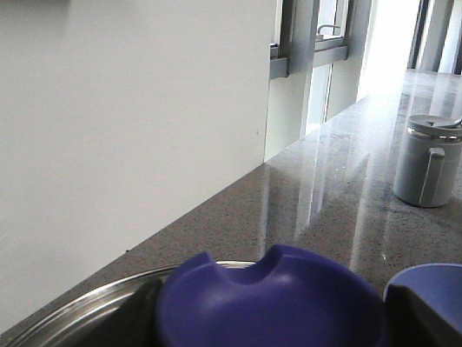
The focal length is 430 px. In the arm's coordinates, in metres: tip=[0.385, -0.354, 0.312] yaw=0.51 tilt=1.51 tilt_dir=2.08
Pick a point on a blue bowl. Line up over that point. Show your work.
Blue bowl: pixel (284, 335)
Going straight down, the gripper lands at: (277, 313)
Gap right in the image ~ 0.002 m
Gap up in the image ~ -0.015 m
Image right, in the arm's axes = (cos(yaw), sin(yaw)) = (cos(0.51), sin(0.51)) = (0.873, 0.488)
Image up, in the arm's axes = (-sin(yaw), cos(yaw)) = (-0.488, 0.873)
Move = gap right * image right + gap up * image up = 0.002 * (0.873, 0.488) + (-0.015) * (-0.488, 0.873) = (0.009, -0.012) m
Target = tip + move = (0.385, -0.354) + (0.009, -0.012) = (0.394, -0.366) m
Length of the move = sqrt(0.009**2 + (-0.012)**2) = 0.015 m
Lined up already (within 0.02 m)? 0.015 < 0.02, so yes
